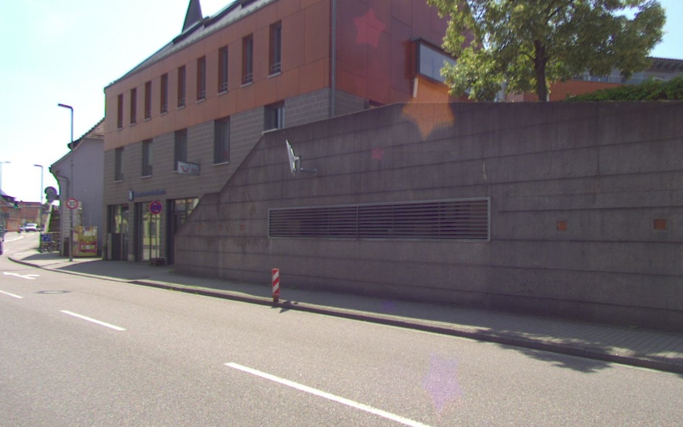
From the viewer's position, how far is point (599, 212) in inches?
303

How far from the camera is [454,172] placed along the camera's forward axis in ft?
31.9

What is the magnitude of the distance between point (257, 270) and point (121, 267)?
468 inches

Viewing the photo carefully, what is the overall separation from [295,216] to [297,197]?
536 millimetres

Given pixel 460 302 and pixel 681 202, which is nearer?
pixel 681 202

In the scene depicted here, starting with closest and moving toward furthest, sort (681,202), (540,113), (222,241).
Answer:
1. (681,202)
2. (540,113)
3. (222,241)

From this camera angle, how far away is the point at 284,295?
11.8 metres

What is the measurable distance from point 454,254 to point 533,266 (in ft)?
5.41

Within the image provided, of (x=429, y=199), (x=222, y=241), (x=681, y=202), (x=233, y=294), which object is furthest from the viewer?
(x=222, y=241)

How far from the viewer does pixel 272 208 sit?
14026mm

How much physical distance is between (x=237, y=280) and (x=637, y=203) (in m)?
11.2

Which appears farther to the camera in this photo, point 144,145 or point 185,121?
point 144,145

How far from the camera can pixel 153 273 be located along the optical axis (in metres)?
19.1

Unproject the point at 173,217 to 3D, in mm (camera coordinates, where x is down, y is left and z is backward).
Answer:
(179, 7717, -23561)

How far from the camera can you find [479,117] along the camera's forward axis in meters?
9.41

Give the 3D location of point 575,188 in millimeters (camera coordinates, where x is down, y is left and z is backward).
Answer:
(-408, -3912, -7987)

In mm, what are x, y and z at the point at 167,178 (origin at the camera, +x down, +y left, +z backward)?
(-1555, 8000, -23478)

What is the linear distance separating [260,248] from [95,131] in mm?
26396

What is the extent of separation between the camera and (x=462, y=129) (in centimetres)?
961

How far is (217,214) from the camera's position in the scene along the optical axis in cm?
1619

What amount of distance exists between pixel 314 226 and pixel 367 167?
227 centimetres

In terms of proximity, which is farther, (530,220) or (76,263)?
(76,263)

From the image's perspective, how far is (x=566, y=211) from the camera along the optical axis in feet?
26.6
